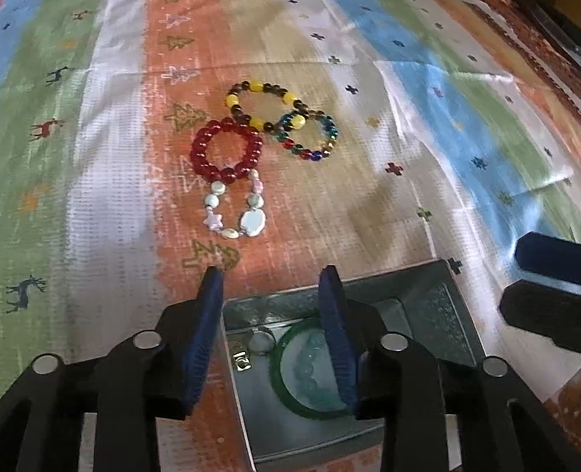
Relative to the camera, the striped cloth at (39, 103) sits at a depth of 26 cm.
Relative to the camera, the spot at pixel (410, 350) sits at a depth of 8 cm.
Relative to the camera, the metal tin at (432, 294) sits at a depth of 20 cm.
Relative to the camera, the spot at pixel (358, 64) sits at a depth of 40 cm.
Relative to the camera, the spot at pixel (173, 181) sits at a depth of 27 cm.
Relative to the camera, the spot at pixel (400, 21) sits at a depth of 51 cm.
